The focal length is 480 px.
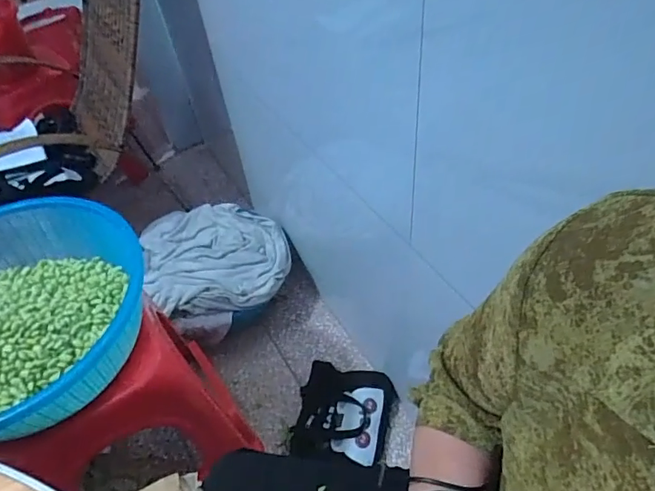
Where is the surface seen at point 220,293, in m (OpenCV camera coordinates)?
(-0.270, 0.121, 1.215)

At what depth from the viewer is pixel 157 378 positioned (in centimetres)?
81.0

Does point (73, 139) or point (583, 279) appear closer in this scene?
point (583, 279)

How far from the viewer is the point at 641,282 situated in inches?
8.48

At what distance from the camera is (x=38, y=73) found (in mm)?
1524

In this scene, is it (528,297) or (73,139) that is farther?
(73,139)

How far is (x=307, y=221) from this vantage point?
1367 mm

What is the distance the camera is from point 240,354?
130.8 cm

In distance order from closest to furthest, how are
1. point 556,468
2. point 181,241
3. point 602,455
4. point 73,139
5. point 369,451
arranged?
point 602,455, point 556,468, point 369,451, point 73,139, point 181,241

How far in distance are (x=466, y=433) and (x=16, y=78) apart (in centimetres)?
175.5

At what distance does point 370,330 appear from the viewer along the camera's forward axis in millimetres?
1313

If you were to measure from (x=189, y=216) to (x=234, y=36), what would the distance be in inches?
21.34

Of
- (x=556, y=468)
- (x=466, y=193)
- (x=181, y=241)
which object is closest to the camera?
(x=556, y=468)

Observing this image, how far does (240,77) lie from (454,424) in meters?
1.056

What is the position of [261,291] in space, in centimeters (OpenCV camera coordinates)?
(-16.8, 11.7, 123.3)

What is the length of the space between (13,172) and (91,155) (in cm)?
18.4

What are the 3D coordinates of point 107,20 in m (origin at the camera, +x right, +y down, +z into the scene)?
(-0.573, -0.587, 1.257)

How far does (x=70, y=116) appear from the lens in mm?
1520

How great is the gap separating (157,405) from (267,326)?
0.572m

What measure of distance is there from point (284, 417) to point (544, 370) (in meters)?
1.034

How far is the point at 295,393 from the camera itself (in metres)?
1.256

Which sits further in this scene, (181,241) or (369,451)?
(181,241)

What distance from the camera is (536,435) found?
28.4 centimetres
